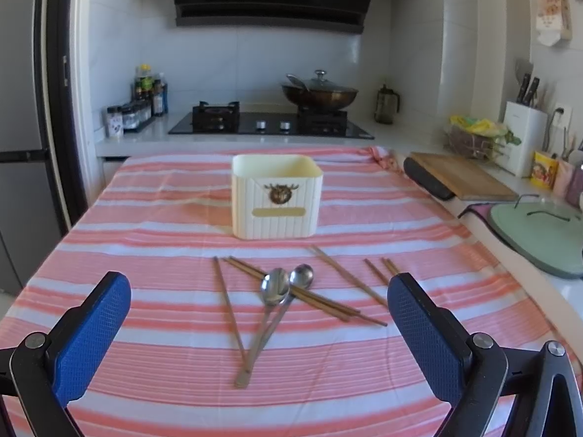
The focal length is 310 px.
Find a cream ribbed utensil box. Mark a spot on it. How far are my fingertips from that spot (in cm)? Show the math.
Where the fingertips would meet: at (257, 267), depth ≈ 13.1 cm
Cream ribbed utensil box: at (275, 192), depth ≈ 52.1 cm
Ahead = object depth - fingertip depth = 52.1 - 13.1 = 39.0 cm
Right of the fingertips ≈ 3.0 cm
Down from the fingertips ≈ -2.8 cm
Total distance = √(ahead² + right² + down²) = √(39.0² + 3.0² + (-2.8)²) = 39.2 cm
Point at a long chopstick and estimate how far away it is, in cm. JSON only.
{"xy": [234, 326], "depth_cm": 36.7}
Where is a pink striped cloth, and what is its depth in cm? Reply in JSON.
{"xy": [336, 413], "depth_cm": 24.6}
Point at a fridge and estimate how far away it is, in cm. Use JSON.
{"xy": [6, 187], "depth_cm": 92.2}
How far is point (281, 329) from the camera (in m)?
0.364
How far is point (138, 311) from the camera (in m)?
0.375
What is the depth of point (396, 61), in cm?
129.5
